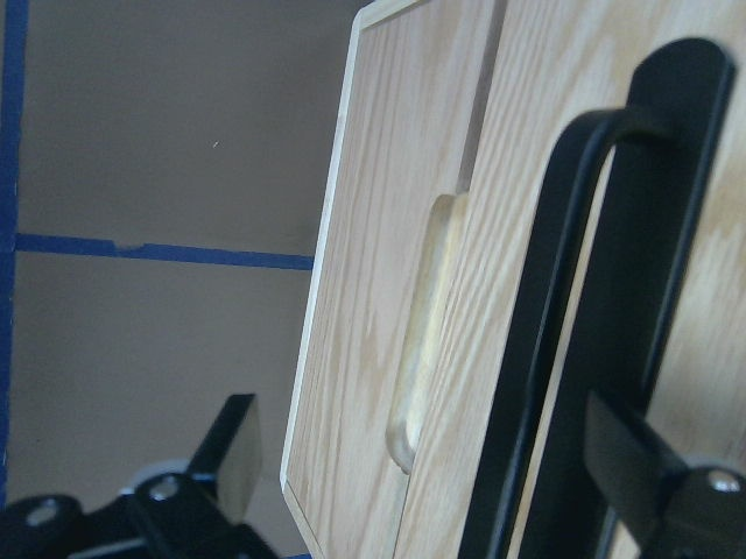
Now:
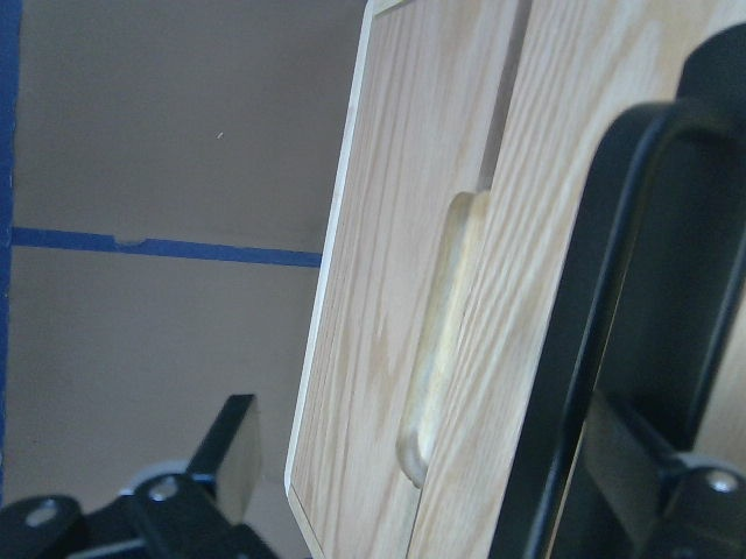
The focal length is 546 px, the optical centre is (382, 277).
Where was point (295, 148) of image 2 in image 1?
[287, 156]
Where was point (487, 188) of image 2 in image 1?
[466, 190]
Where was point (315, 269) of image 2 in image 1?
[307, 271]
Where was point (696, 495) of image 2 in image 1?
on the gripper
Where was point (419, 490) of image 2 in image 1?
[407, 476]
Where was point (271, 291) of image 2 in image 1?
[265, 293]
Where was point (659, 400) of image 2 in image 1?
[615, 374]
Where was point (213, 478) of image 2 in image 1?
on the gripper
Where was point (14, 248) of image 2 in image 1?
[18, 254]
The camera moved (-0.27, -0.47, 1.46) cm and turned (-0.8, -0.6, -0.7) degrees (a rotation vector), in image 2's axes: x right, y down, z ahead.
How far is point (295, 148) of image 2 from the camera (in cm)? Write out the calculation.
Match in image 1: (287, 156)
Lens distortion: small
Without the rotation = (287, 156) rotated by (0.8, 0.6, 0.7) degrees = (294, 147)
Parallax in x = 294 - 295 = -1 px, too small to triangulate
Depth: about 34.0 cm
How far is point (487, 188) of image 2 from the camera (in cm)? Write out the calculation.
Match in image 1: (466, 190)
Lens distortion: small
Without the rotation = (466, 190) rotated by (0.8, 0.6, 0.7) degrees = (473, 183)
Parallax in x = 473 - 487 = -14 px
Pixels from centre = 473 - 382 = 91 px
Depth = (focal length * move right - pixels from centre * move ahead) / parallax = (546 * (-0.27) - 91 * 1.46) / (-14) = (-147.42 - 132.86) / (-14) = -280.28 / (-14) = 20.0 cm
